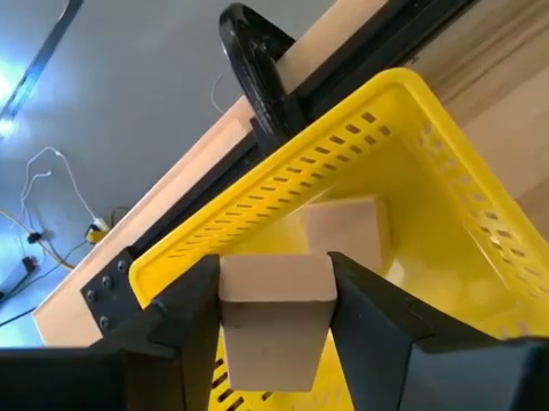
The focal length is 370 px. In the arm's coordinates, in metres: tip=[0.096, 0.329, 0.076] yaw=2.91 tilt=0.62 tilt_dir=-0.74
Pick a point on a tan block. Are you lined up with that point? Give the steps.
Tan block: at (273, 320)
Spot straight below the gripper: (273, 273)
Offset right in the picture ≈ 0.006 m
Offset up in the picture ≈ -0.009 m
Picture right, in the arm's axes = (cos(yaw), sin(yaw)) = (cos(2.91), sin(2.91)) = (-0.973, 0.230)
Picture up, in the arm's axes = (-sin(yaw), cos(yaw)) = (-0.230, -0.973)
Move = offset right × picture right + offset up × picture up = 0.006 × (-0.973, 0.230) + (-0.009) × (-0.230, -0.973) = (-0.004, 0.010) m
Goal = tip + move = (0.096, 0.329) + (-0.004, 0.010) = (0.092, 0.339) m
Length of the move = √((-0.004)² + 0.010²) = 0.011 m
Lined up (within 0.02 m)? 0.011 < 0.02, so yes
